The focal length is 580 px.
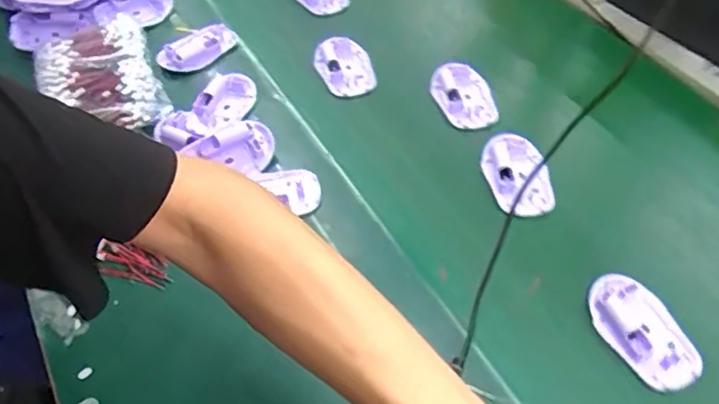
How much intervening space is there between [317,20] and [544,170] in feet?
1.174

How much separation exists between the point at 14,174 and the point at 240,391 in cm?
25.6

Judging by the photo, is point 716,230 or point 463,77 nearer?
point 716,230

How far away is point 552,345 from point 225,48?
48.0 cm

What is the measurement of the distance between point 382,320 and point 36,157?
18.7 cm

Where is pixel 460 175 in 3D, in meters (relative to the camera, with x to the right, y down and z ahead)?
(0.103, -0.027, 0.597)

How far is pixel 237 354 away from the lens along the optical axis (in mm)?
470

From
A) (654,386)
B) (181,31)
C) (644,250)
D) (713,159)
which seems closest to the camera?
(654,386)

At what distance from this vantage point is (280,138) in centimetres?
60.6

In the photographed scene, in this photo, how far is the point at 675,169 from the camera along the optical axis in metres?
0.580

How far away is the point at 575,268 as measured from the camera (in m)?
0.518

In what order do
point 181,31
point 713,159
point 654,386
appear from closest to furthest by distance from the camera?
point 654,386, point 713,159, point 181,31

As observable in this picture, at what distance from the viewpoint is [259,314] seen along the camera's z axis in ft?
1.037

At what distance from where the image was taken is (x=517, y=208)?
556mm

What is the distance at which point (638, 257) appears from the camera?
525mm

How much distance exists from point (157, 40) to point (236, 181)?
17.06 inches

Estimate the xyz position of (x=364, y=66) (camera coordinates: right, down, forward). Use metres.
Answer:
(0.005, -0.159, 0.683)

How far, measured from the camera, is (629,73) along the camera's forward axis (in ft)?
2.162

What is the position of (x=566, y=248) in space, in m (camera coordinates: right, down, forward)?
(0.188, 0.042, 0.533)

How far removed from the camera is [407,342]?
12.06 inches

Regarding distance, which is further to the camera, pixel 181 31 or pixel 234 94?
pixel 181 31

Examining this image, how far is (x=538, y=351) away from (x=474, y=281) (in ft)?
0.262

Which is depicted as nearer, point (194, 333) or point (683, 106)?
point (194, 333)
